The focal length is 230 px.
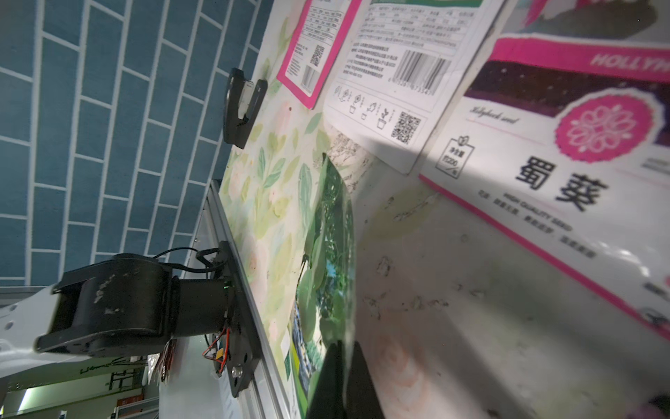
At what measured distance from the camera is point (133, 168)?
44.3 cm

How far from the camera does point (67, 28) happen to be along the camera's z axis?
1.090 ft

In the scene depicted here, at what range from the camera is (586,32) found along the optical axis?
0.09 meters

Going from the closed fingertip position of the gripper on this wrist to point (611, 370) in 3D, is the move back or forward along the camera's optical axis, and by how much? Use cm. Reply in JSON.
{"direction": "back", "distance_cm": 2.3}

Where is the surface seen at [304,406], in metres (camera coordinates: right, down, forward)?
(-0.015, 0.079, 0.105)

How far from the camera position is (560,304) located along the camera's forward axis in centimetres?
8.3

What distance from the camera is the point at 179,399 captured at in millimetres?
448

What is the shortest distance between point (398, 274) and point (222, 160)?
0.50 meters

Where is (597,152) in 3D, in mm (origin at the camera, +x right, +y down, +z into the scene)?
(89, -21, 81)

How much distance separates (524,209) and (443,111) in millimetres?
62

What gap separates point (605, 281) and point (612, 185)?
29 mm

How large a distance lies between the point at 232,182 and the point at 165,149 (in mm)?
171

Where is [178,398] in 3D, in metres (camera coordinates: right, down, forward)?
(-0.313, 0.330, 0.458)

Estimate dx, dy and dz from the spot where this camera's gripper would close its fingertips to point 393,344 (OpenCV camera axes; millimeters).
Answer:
(30, 15, 35)

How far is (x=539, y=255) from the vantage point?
0.290 feet

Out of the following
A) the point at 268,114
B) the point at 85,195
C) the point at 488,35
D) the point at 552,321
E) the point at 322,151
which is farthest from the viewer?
the point at 85,195

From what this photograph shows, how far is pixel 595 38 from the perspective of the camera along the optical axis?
0.280ft

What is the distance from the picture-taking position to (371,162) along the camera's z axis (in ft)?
0.53

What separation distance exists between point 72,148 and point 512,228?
600 millimetres

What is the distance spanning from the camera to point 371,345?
14.1cm

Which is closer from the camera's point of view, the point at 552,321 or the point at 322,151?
the point at 552,321

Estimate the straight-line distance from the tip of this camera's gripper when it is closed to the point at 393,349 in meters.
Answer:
0.05

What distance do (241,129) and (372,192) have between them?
11.55 inches

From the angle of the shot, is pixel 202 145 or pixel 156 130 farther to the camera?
pixel 202 145

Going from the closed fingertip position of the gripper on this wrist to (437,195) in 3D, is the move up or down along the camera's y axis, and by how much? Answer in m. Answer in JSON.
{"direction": "up", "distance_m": 0.061}

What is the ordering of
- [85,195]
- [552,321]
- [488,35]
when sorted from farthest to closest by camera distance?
[85,195], [488,35], [552,321]

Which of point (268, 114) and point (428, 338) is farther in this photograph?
point (268, 114)
